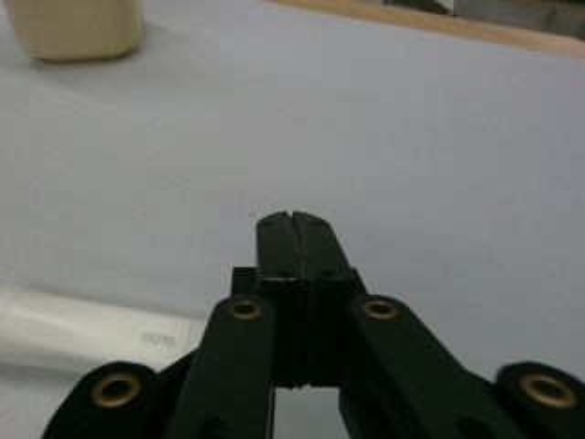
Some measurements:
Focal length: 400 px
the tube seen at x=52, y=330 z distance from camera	4.6 inches
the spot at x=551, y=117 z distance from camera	9.8 inches
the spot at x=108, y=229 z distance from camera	6.6 inches
